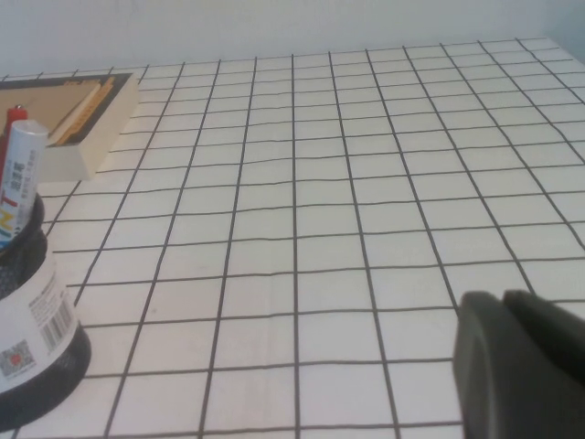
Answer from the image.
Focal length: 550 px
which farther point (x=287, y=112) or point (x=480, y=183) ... point (x=287, y=112)
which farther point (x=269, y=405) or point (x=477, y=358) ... point (x=269, y=405)
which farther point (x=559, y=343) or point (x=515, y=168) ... point (x=515, y=168)
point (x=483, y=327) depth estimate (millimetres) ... 98
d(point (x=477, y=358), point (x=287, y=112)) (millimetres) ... 502
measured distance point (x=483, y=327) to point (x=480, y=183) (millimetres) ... 366
